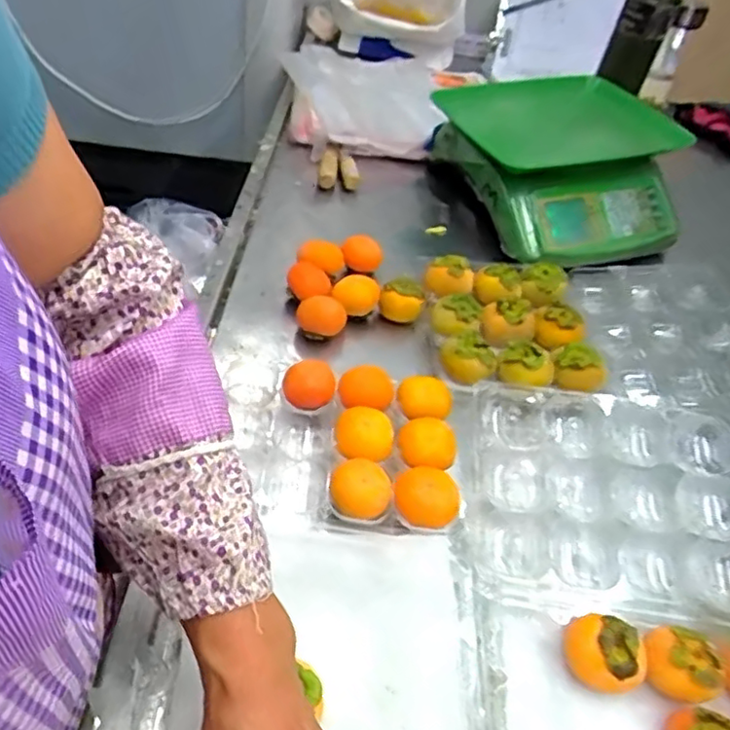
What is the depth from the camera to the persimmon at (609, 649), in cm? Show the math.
Edge pixels: (562, 653), (645, 653)
Actual size across the view ~ 5.6 cm
Apparent size = 645 - 562 = 83 px
Focal length ~ 630 px
Distance from the camera = focal length * actual size / apparent size = 630 * 5.6 / 83 = 42.5 cm
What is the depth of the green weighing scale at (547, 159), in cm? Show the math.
Edge pixels: (431, 142), (694, 142)
Actual size across the view ~ 34.7 cm
Apparent size = 694 - 431 = 263 px
Distance from the camera = focal length * actual size / apparent size = 630 * 34.7 / 263 = 83.1 cm
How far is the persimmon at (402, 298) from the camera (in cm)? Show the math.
Edge pixels: (402, 277), (402, 325)
Actual size across the view ~ 5.3 cm
Apparent size = 325 - 277 = 48 px
Distance from the camera = focal length * actual size / apparent size = 630 * 5.3 / 48 = 69.6 cm
